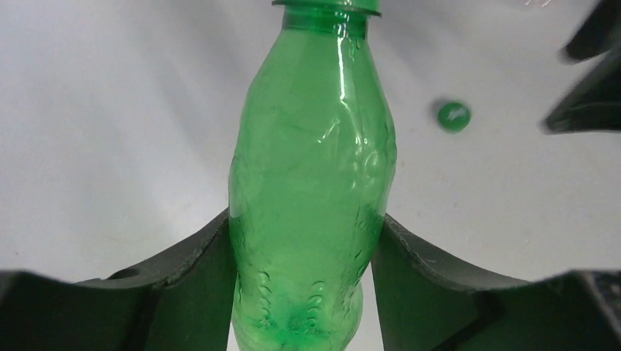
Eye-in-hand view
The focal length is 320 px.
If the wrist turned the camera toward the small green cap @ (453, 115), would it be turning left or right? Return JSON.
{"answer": "right"}

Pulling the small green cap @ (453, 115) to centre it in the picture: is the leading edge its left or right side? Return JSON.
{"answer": "left"}

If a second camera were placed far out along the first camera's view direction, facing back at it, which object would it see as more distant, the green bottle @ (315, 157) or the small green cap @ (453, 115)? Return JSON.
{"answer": "the green bottle"}

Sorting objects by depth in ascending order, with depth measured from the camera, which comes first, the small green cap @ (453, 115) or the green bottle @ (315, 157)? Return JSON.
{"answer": "the green bottle"}

